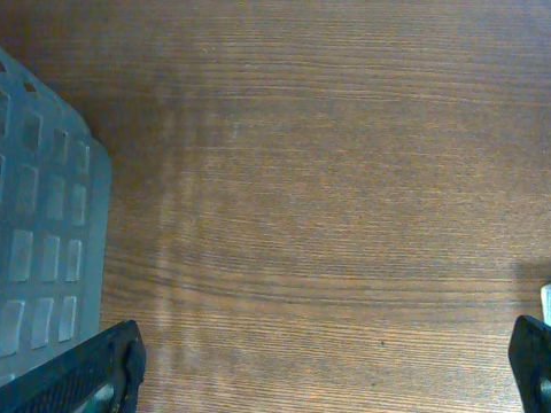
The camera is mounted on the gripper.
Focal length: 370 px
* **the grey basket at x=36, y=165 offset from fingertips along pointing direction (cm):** 13
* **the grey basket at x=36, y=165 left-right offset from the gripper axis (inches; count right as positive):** -7
